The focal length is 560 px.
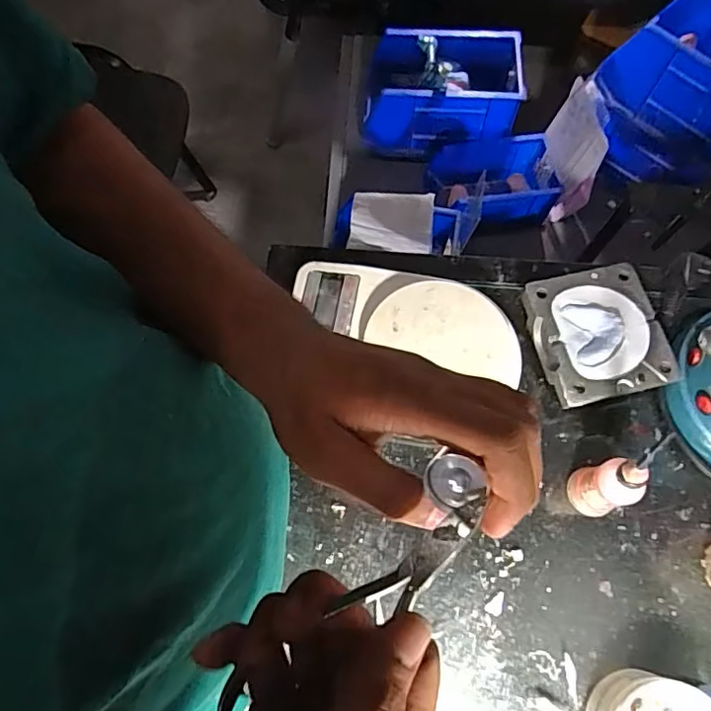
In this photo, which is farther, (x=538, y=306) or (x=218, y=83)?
(x=218, y=83)

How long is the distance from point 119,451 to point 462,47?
0.81m

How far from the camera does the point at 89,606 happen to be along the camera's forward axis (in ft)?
0.63

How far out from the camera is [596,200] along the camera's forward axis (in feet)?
2.75

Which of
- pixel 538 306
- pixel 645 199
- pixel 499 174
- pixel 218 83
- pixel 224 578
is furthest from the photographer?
pixel 218 83

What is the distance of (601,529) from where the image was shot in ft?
1.70

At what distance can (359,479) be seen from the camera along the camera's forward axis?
23.1cm

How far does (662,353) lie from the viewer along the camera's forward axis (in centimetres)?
53.2

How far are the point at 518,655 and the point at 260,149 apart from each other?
153.5 cm

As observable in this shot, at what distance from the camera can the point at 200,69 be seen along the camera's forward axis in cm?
170.8

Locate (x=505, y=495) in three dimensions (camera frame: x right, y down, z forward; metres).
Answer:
(0.059, 0.055, 0.219)

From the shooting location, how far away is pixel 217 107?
5.615 ft

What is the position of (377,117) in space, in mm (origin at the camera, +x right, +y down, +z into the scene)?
(32, -344, 807)

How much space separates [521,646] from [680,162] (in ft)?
2.12

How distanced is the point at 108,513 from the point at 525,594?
408mm

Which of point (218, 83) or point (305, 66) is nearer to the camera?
point (305, 66)

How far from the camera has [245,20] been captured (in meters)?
1.57

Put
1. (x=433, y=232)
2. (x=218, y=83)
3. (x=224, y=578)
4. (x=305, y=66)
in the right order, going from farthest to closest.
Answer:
(x=218, y=83), (x=305, y=66), (x=433, y=232), (x=224, y=578)

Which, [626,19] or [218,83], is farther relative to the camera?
[218,83]

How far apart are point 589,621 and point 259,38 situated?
5.346 ft

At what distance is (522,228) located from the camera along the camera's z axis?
0.83 metres

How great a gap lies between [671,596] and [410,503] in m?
0.41

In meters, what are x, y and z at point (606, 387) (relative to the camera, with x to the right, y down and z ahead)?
(0.235, 0.030, 0.522)
